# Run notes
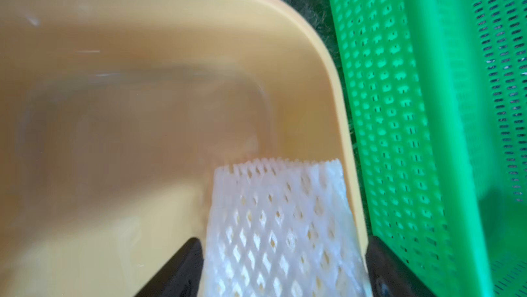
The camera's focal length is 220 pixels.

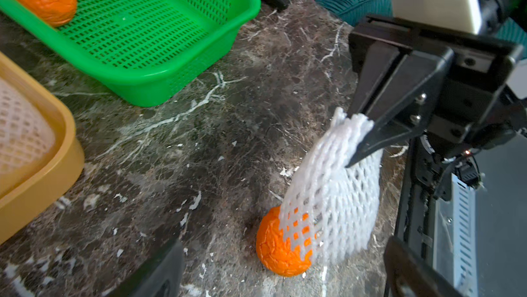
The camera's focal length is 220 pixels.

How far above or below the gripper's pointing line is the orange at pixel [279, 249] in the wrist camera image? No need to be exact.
10 centimetres down.

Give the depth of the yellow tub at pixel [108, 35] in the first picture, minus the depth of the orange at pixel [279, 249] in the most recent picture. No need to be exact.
-11 centimetres.

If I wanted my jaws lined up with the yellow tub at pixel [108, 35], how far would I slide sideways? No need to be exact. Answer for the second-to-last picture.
8 centimetres left.

